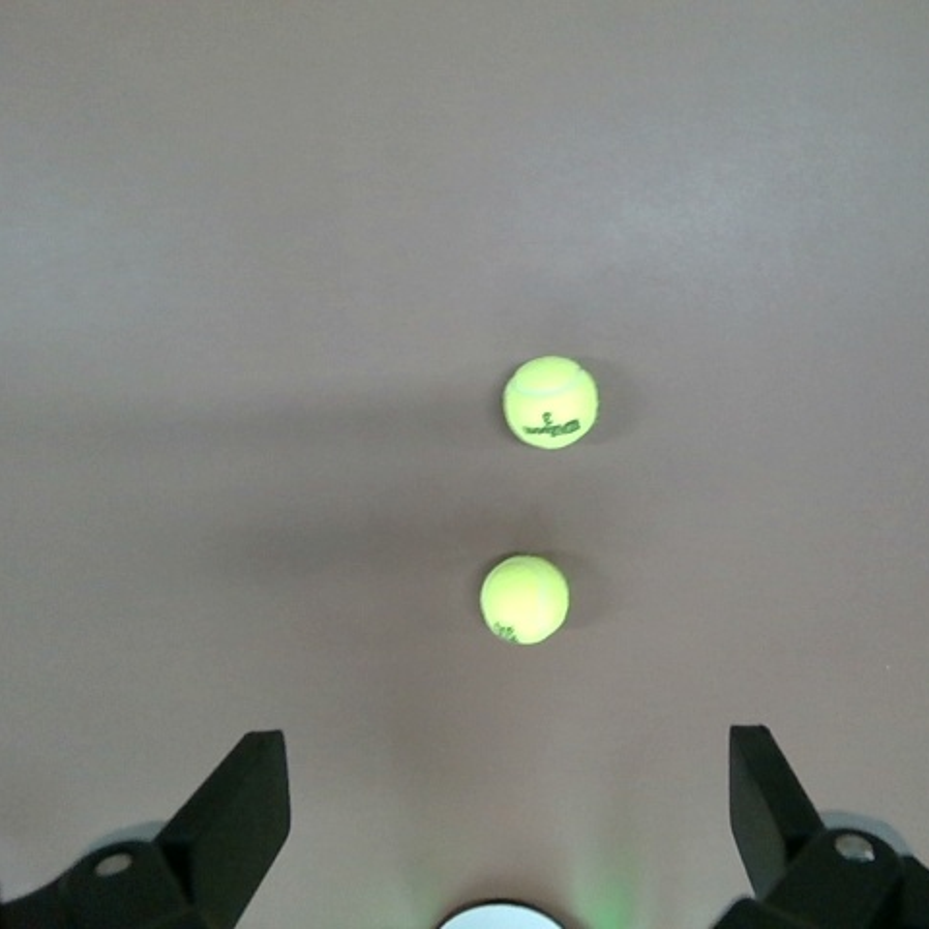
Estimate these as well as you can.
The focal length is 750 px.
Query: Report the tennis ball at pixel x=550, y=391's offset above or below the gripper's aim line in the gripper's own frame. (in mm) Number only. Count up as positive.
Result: +70
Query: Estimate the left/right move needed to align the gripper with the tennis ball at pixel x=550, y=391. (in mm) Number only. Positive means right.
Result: +9
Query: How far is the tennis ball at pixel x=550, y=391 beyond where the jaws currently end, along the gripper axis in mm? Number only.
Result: 370
